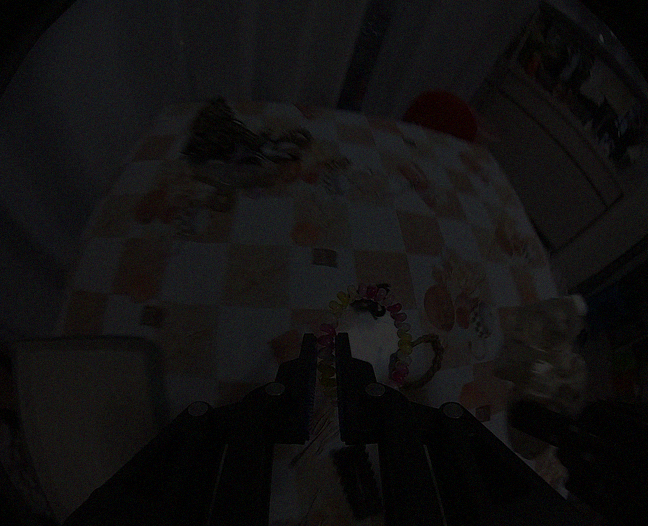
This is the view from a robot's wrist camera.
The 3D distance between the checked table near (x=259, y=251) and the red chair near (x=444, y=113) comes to 39.7 inches.
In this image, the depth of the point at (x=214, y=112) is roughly 10.1 inches.
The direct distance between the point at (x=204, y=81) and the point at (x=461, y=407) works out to 21.6 inches.
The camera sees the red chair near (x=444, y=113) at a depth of 31.0 inches.
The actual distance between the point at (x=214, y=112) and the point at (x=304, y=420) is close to 13.9 inches.
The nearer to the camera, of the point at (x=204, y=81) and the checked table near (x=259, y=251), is the checked table near (x=259, y=251).
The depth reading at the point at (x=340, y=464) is 6.4 inches.
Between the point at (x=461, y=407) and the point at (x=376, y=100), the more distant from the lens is the point at (x=376, y=100).
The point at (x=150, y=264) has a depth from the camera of 8.0 inches.
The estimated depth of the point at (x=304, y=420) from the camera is 2.8 inches.
